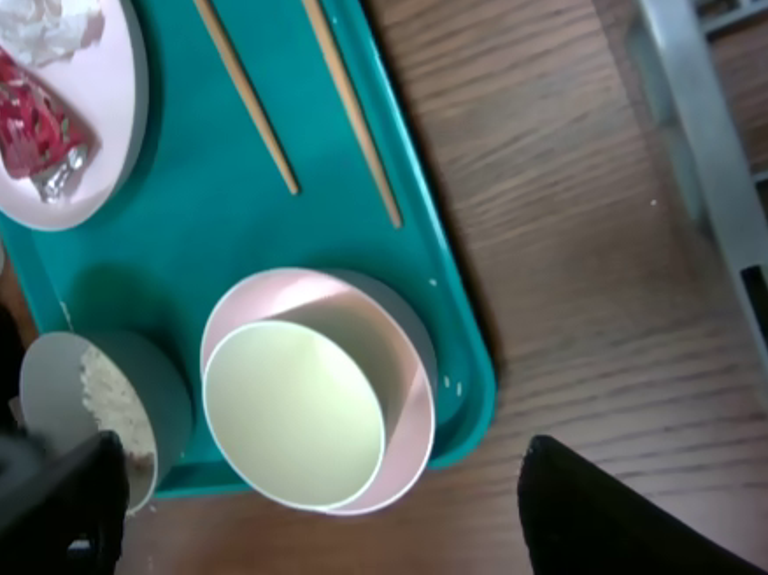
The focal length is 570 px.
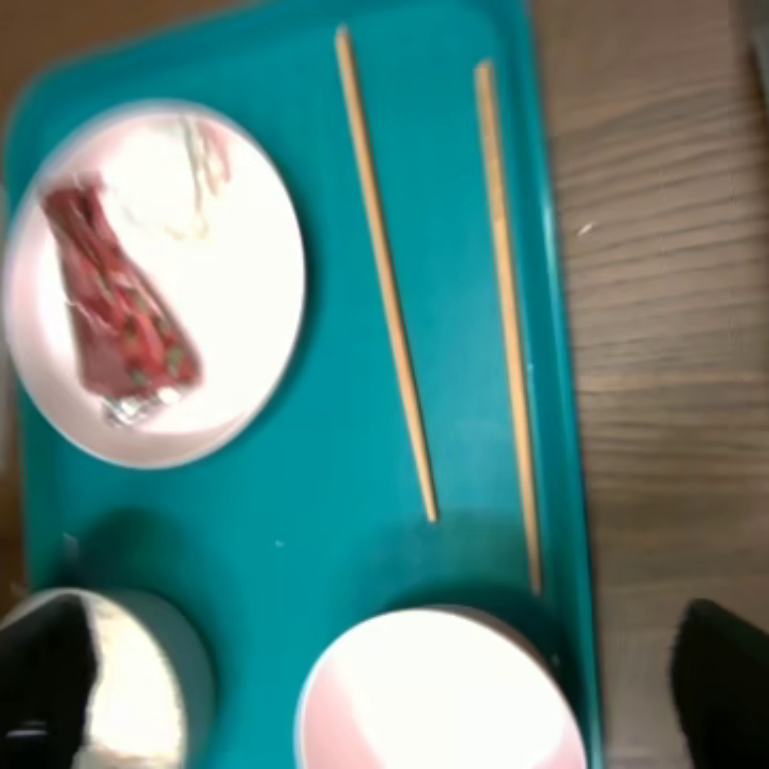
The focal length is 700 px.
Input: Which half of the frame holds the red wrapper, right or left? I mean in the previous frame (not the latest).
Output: left
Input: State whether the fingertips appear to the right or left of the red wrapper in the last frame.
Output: right
